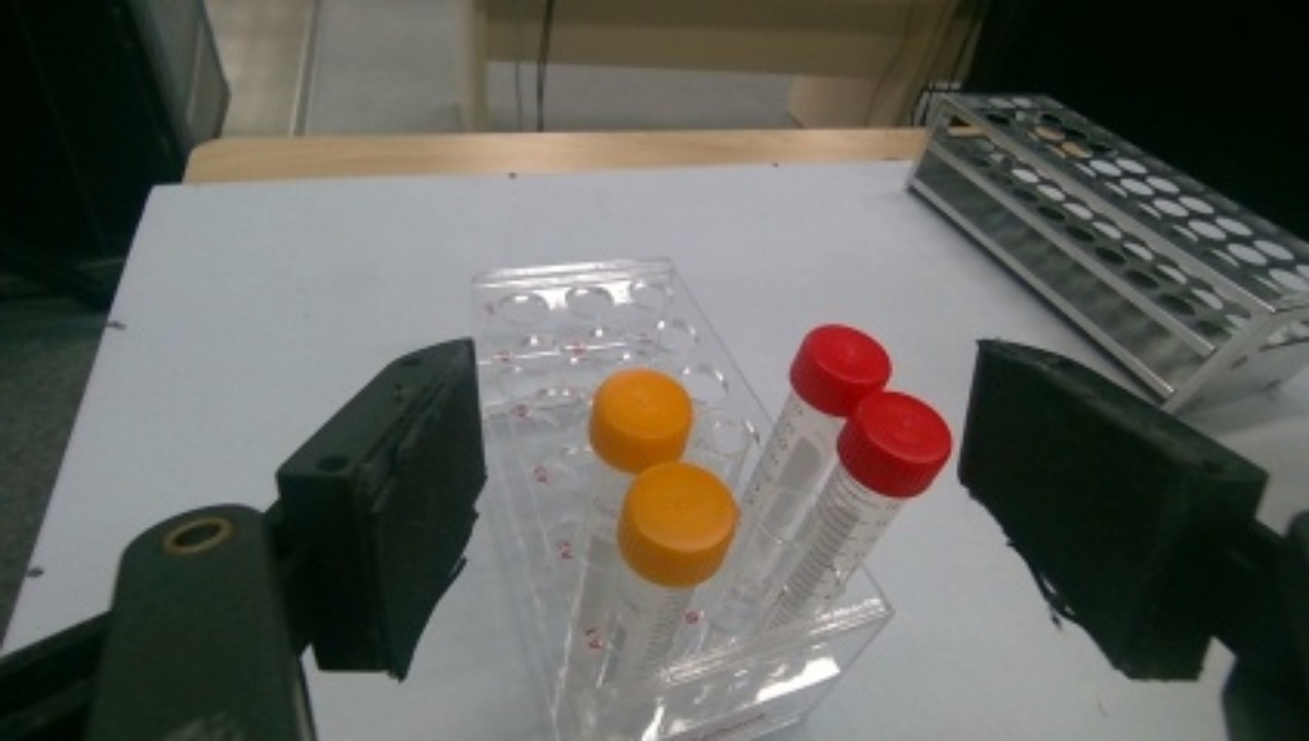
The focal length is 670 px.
depth reading for the orange cap at (680, 507) (cm)	12.5
the orange cap at (680, 507)_width (cm)	2.0
